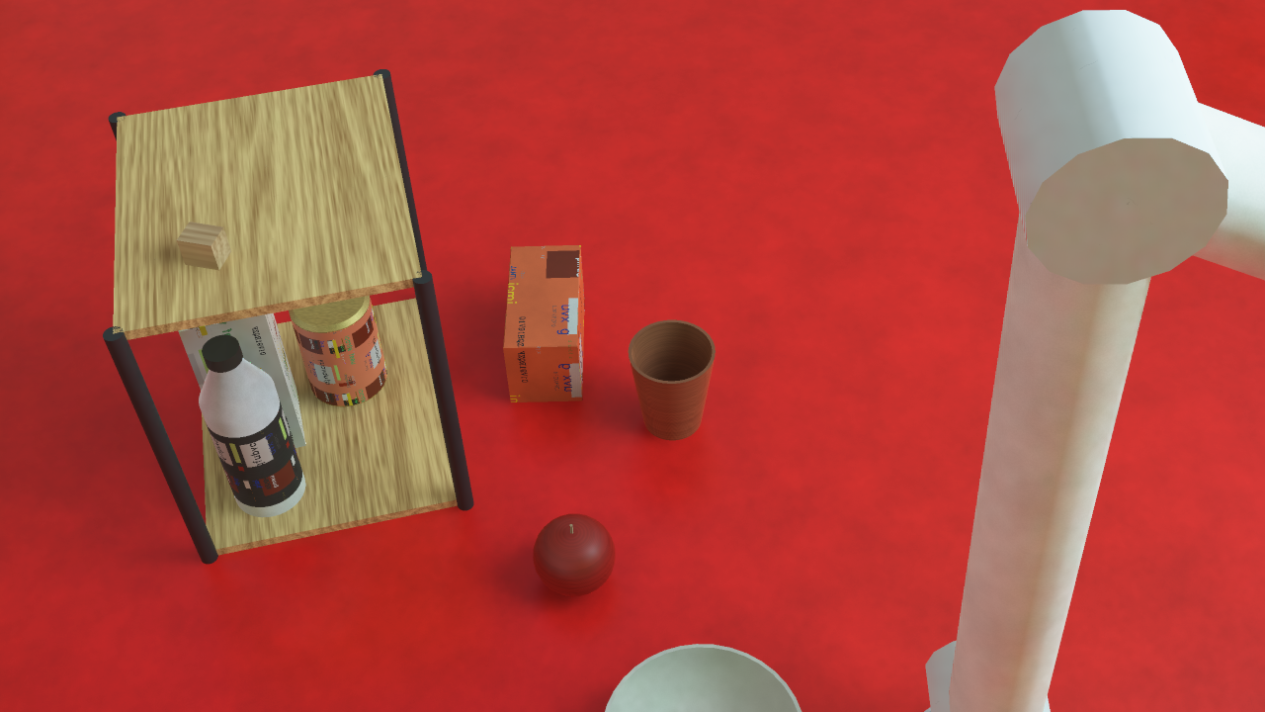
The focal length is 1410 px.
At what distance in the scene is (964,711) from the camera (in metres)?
0.961

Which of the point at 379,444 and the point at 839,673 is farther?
the point at 379,444

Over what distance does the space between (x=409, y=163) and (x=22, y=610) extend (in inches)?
25.48

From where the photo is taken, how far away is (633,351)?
1.278 metres

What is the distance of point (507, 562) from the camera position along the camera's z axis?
1228 millimetres

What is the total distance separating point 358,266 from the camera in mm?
1073

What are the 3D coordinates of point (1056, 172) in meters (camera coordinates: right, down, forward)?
(0.175, -0.076, 0.582)

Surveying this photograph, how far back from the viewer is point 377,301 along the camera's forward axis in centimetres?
145.3

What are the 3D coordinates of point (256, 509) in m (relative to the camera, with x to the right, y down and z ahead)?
(-0.333, 0.136, 1.249)

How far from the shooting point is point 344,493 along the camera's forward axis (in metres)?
1.273

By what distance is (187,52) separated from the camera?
5.785 feet

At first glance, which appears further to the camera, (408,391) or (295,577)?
(408,391)

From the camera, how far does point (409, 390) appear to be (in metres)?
1.356

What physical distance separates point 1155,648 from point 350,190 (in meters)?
0.753

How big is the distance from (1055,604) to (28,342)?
1.055 m

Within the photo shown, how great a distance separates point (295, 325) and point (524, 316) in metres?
0.208

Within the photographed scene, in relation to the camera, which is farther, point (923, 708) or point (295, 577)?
point (295, 577)

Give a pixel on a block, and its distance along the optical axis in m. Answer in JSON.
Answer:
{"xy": [204, 245], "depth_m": 1.058}

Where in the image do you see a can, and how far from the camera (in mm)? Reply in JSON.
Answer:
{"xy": [341, 350], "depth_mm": 1284}
